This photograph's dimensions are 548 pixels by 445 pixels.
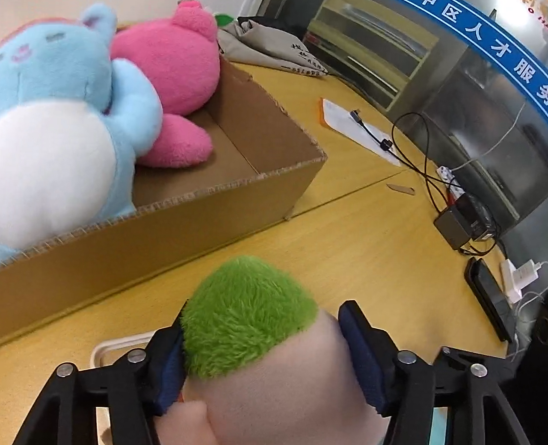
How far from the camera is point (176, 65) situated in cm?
20.8

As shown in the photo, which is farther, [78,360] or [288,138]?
[288,138]

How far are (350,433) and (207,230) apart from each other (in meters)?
0.145

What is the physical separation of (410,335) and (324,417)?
0.208 meters

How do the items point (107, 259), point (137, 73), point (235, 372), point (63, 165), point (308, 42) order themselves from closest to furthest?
point (235, 372), point (63, 165), point (107, 259), point (137, 73), point (308, 42)

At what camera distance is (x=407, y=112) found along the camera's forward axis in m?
0.630

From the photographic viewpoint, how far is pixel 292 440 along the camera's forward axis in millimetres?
67

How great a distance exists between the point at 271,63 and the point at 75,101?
0.531m

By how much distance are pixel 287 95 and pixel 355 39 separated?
0.442 metres

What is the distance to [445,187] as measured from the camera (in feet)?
1.725

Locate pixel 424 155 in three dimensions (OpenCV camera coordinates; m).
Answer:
(0.390, -0.178, 0.593)

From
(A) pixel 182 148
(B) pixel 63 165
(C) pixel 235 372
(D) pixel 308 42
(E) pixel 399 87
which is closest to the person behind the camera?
(C) pixel 235 372

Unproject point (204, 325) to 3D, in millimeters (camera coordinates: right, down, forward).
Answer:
(-25, 38, 89)

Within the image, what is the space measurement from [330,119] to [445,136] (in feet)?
1.245

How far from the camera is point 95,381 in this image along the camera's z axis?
0.193 ft

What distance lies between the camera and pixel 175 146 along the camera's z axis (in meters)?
0.216

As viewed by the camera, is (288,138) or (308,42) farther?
(308,42)

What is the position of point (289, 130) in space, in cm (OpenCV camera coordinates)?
(1.4, -8.2, 22.5)

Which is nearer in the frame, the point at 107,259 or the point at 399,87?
the point at 107,259

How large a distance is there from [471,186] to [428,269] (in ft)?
1.389

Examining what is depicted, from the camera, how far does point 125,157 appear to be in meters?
0.141

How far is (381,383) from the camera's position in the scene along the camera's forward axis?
0.064m

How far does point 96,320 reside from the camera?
139 mm
